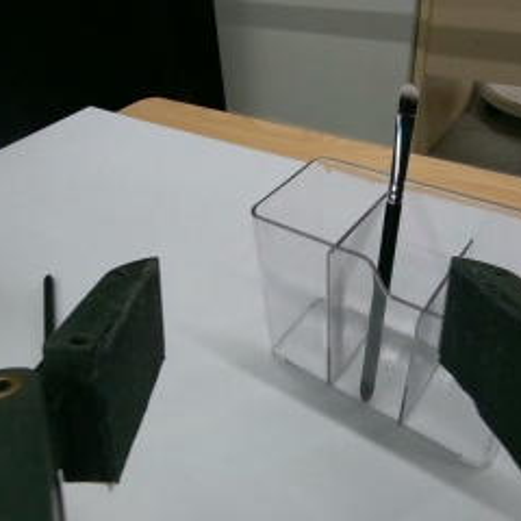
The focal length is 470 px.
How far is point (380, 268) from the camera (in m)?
0.224
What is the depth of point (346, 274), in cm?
19.5
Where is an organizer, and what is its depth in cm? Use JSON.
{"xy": [318, 218], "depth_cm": 25.4}
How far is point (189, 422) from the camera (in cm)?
24.9
